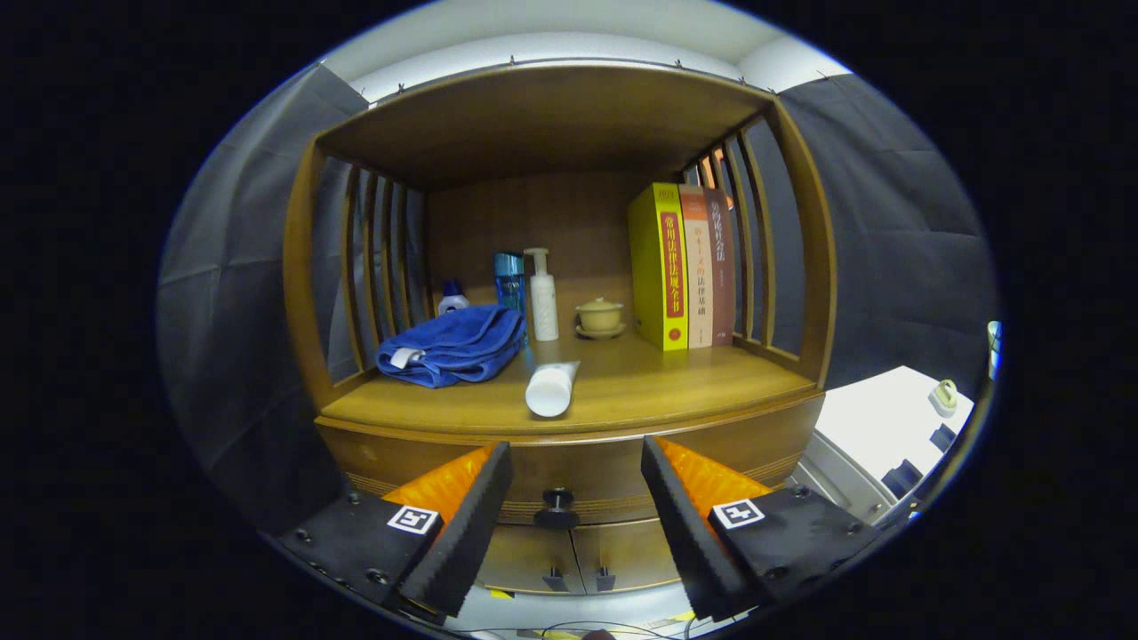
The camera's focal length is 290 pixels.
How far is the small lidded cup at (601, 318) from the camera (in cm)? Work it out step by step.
Physical size ~ 8.3 cm
Opposite edges: (574, 318), (623, 318)
Size in the image = 623 - 574 = 49 px
Depth = focal length * physical size / size in the image = 290 * 8.3 / 49 = 49.1 cm
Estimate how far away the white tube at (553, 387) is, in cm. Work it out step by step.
Physical size ~ 3.5 cm
Opposite edges: (529, 382), (571, 392)
Size in the image = sqrt((571 - 529)**2 + (392 - 382)**2) = 43 px
Depth = focal length * physical size / size in the image = 290 * 3.5 / 43 = 23.6 cm
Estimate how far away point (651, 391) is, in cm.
25.6
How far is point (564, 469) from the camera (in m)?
0.197
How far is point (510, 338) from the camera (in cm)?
37.2
